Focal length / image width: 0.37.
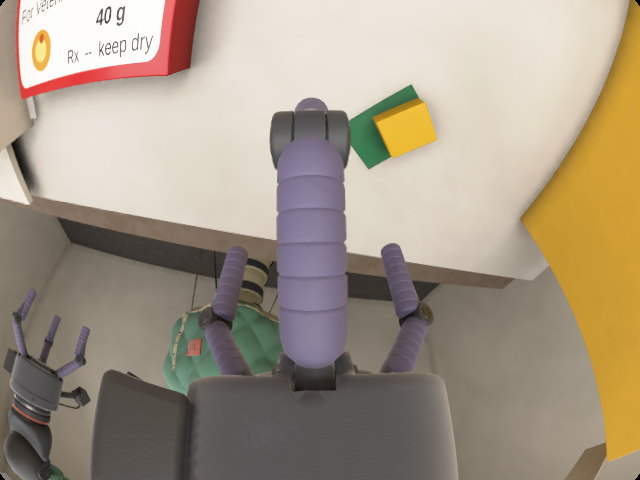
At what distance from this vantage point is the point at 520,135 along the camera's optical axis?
235 millimetres

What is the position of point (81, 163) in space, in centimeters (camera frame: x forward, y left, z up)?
(24.2, 40.1, 12.9)

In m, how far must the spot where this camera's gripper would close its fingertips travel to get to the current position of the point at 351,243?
0.271

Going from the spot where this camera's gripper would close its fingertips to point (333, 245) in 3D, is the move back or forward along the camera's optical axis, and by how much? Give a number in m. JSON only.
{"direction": "back", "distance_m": 0.090}

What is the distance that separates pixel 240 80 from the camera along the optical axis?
0.205 meters

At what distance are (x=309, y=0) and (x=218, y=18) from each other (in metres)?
0.092

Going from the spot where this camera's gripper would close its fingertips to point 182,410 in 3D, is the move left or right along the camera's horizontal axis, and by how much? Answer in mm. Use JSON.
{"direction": "left", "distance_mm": 26}

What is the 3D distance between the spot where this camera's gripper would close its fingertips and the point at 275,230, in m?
0.249

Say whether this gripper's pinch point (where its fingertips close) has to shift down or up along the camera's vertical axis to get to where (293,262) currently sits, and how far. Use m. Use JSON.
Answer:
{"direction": "down", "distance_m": 0.018}

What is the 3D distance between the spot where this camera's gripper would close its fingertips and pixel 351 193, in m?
0.202

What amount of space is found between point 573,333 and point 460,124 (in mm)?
1376

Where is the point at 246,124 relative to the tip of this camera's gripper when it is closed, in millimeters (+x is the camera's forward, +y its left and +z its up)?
(112, 81, 119)

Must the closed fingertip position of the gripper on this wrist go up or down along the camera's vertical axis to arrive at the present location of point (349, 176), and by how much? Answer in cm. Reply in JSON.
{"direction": "up", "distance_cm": 6.9}

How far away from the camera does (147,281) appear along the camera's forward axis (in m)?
1.570

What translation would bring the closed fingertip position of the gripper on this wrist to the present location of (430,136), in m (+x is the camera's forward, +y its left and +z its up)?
(0.100, -0.128, 0.103)

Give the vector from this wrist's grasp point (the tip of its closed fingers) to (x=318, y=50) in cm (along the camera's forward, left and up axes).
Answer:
(5.4, -0.2, 17.6)

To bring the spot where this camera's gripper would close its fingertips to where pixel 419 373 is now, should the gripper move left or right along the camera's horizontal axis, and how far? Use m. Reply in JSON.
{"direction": "right", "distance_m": 0.026}

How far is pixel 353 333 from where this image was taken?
5.916 ft

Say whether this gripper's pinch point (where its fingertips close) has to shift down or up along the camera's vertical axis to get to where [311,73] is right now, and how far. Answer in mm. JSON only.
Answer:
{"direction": "up", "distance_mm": 158}

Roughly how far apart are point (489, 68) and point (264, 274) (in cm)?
81.9
